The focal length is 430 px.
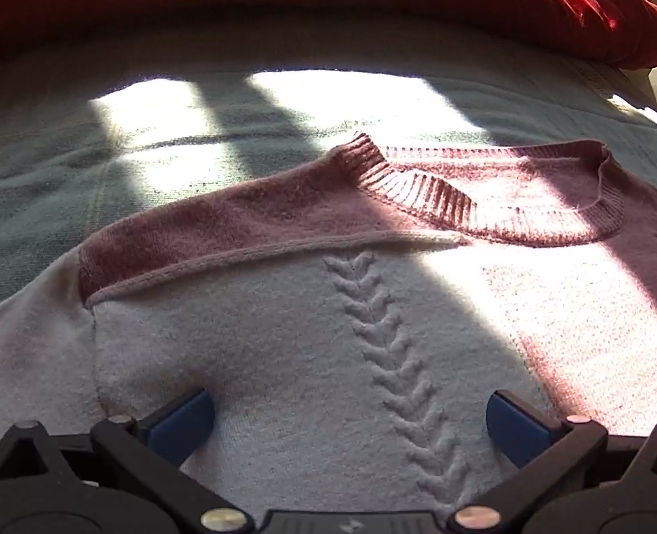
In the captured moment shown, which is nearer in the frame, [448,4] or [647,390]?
[647,390]

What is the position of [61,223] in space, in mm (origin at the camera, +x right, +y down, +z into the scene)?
(-137, -24, 190)

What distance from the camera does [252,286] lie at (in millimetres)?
175

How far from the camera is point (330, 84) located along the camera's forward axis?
0.998ft

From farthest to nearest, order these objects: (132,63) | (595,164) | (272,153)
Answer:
1. (132,63)
2. (595,164)
3. (272,153)

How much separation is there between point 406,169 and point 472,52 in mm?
271

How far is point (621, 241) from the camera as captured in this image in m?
0.230

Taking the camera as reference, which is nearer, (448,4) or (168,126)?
(168,126)

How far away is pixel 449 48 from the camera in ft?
1.306

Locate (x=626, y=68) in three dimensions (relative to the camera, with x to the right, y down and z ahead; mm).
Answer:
(524, -367, 578)

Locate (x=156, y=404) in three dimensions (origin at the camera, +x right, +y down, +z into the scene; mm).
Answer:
(-59, 46, 133)

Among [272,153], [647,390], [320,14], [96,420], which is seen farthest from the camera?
[320,14]

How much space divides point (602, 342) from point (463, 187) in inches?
4.54

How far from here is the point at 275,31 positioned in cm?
36.1

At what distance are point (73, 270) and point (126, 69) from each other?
0.221m

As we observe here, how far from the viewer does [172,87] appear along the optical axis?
28.4 cm

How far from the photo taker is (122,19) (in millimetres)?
331

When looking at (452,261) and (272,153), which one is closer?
(452,261)

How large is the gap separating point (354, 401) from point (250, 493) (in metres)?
0.049

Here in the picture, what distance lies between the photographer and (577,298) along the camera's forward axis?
0.191m

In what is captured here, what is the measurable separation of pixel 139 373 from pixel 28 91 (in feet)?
0.969

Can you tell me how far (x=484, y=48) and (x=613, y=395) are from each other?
412mm

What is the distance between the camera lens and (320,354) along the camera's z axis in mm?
158
